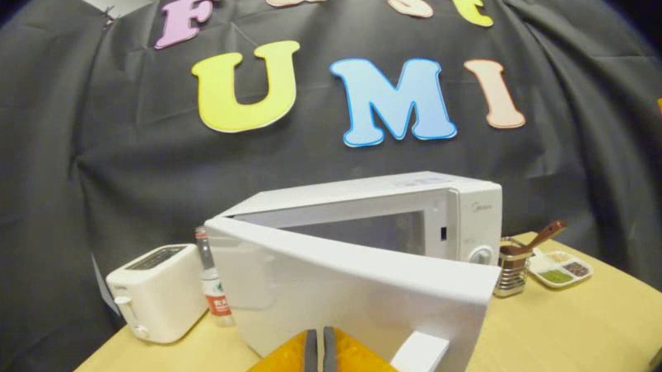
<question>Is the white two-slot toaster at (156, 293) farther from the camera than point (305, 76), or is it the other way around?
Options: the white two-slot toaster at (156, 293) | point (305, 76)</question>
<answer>point (305, 76)</answer>
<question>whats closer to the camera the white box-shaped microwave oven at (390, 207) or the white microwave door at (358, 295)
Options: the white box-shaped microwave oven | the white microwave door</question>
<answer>the white microwave door</answer>
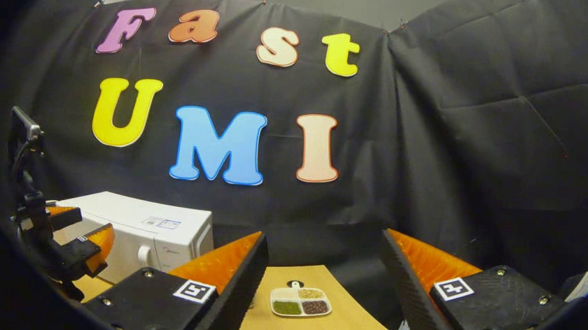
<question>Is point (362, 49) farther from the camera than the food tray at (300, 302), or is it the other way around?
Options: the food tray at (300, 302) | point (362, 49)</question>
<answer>point (362, 49)</answer>
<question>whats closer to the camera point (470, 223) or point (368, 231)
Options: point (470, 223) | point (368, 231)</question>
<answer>point (470, 223)</answer>
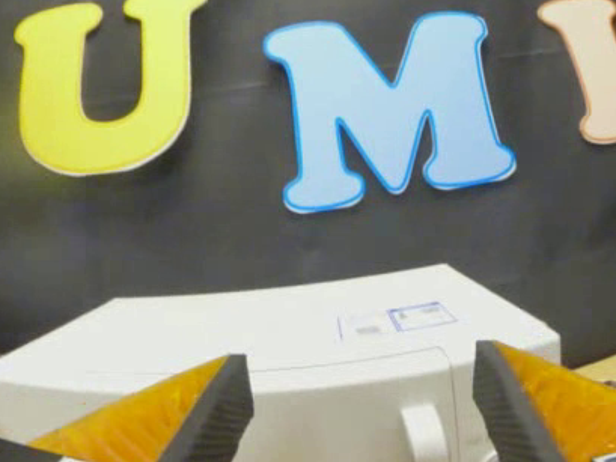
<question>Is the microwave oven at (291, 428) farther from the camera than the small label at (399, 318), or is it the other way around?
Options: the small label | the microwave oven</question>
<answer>the small label</answer>
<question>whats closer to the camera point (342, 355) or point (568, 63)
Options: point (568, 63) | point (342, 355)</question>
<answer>point (342, 355)</answer>
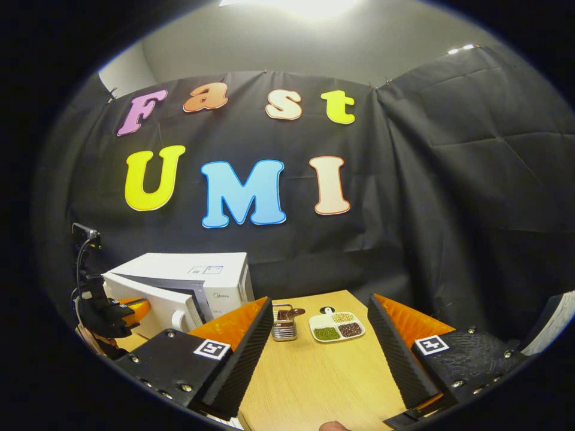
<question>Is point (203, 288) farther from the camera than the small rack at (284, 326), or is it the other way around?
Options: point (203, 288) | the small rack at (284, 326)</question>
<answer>the small rack at (284, 326)</answer>
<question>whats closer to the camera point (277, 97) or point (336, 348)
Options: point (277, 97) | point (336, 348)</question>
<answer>point (336, 348)</answer>
